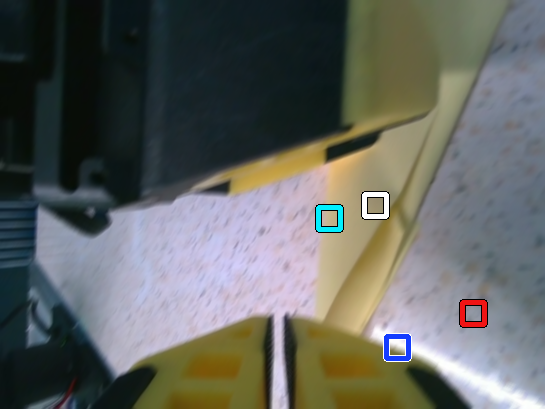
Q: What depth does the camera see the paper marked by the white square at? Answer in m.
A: 0.132
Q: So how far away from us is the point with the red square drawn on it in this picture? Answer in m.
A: 0.108
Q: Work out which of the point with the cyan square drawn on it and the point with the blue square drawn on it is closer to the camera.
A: point with the blue square drawn on it
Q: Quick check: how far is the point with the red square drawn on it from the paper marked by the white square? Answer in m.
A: 0.050
